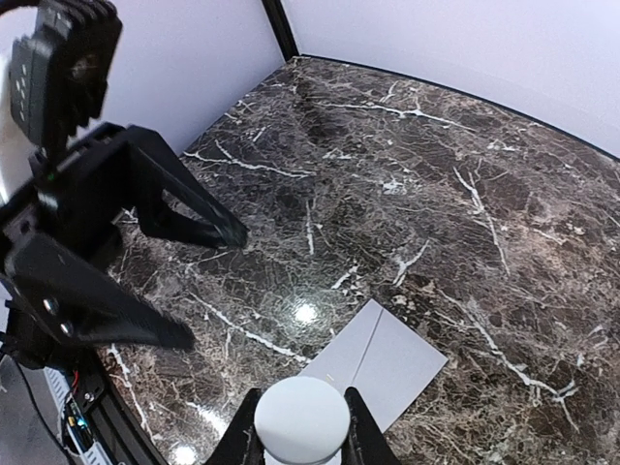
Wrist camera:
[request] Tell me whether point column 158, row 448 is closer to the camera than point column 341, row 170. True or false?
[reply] True
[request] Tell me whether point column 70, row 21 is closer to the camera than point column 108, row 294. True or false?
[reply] True
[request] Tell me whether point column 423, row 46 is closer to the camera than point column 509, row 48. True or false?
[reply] False
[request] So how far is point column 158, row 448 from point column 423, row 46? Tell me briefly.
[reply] approx 63.8 centimeters
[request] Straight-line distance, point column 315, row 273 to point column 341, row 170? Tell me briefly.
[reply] About 16.2 centimeters apart.
